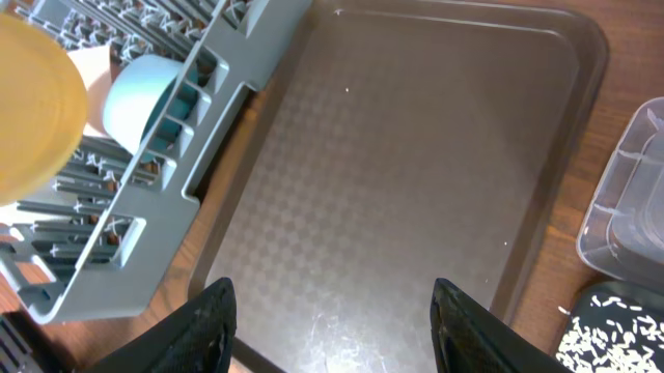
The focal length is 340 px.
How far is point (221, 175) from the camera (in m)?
0.407
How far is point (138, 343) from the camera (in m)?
0.063
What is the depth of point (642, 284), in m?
0.230
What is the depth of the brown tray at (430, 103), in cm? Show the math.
Actual size ≈ 30.3 cm
Edges: (259, 123), (541, 236)
Apparent size = √((541 - 259)² + (236 - 123)²) = 304 px
Distance = focal length · actual size / apparent size = 340 · 30.3 / 304 = 33.9 cm
